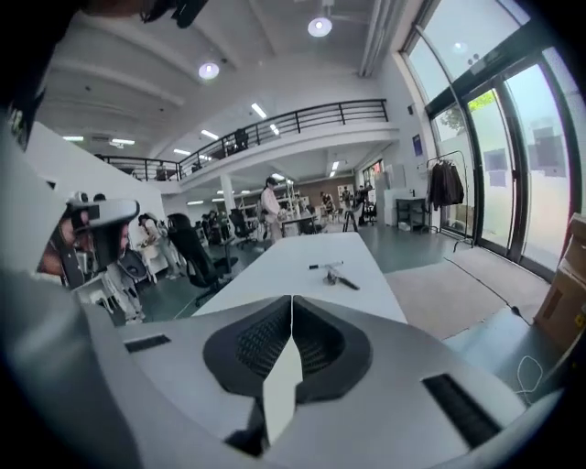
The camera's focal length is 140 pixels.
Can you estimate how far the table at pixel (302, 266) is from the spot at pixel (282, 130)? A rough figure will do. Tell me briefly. approx 4.5 m
